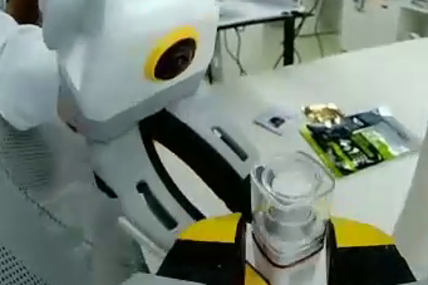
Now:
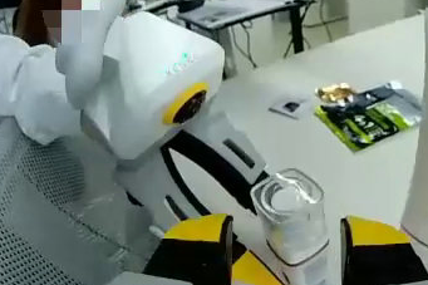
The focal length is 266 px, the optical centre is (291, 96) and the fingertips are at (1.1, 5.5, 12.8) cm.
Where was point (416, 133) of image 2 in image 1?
[405, 172]
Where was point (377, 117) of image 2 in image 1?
[362, 143]
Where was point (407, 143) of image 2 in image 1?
[391, 176]
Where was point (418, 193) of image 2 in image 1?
[402, 235]
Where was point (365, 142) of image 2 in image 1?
[349, 168]
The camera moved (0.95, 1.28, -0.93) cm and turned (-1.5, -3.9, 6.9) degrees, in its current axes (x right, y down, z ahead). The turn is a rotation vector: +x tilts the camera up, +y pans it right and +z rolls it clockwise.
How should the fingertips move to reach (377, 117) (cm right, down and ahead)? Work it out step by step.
In image 1: (362, 143)
Lens distortion: small
With the camera's turn undone = (362, 143) rotated by (1.5, 3.9, -6.9) degrees = (386, 127)
Disparity in y = 127 − 117 = 10 px
Pixels from centre = 127 − 96 = 31 px
Depth = (focal length × move down − pixels from centre × move ahead) / disparity = (266 × 1.28 − 31 × (-0.93)) / 10 = (340.48 − (-28.83)) / 10 = 369.31 / 10 = 36.9 cm
Right of the camera ≈ 12.4 cm
Down from the camera ≈ 3.1 cm
From the fingertips = (right, down, depth) − fingertips = (12.4, 3.1, 36.9) − (1.1, 5.5, 12.8) = (11.3, -2.4, 24.1) cm
Would closing now pinch that exact spot? no
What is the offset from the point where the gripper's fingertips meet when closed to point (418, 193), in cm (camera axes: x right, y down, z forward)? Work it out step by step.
In image 1: (402, 235)
Lens distortion: too large to triangulate
Depth by eye ≈ 15.2 cm
Right of the camera ≈ 8.4 cm
Down from the camera ≈ 6.4 cm
From the fingertips = (right, down, depth) − fingertips = (8.4, 6.4, 15.2) − (1.1, 5.5, 12.8) = (7.3, 0.9, 2.4) cm
Would closing now pinch that exact spot? no
